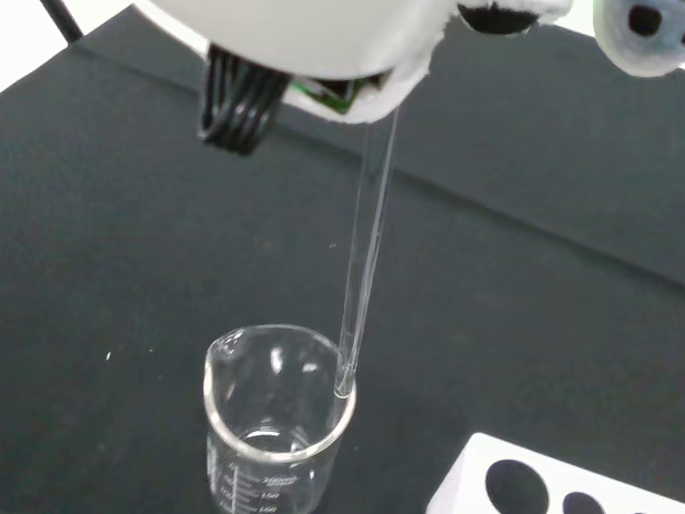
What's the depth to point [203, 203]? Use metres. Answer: 0.508
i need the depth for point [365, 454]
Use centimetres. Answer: 39.5
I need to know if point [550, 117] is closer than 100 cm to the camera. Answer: yes
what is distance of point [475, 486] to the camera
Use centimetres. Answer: 30.0
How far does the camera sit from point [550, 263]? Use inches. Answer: 20.4
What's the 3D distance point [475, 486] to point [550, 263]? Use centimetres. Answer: 25.8
